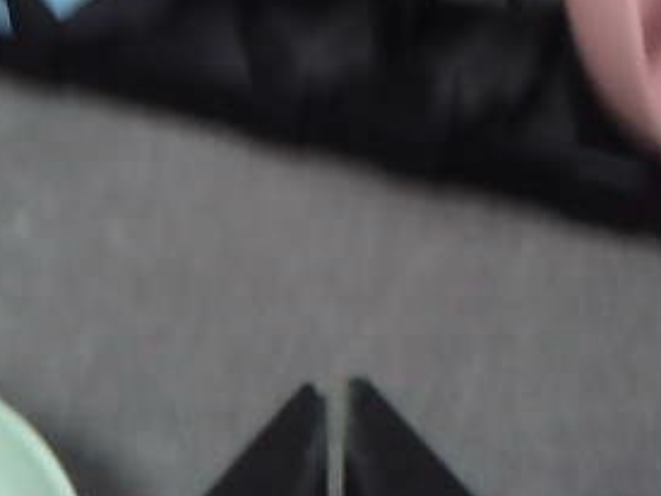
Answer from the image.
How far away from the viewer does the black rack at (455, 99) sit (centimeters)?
36.7
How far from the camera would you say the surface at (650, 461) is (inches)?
10.6
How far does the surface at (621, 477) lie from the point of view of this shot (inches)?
10.5
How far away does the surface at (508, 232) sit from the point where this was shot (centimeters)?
34.7
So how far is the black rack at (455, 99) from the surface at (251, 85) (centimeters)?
7.5
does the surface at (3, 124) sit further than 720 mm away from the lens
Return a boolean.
False
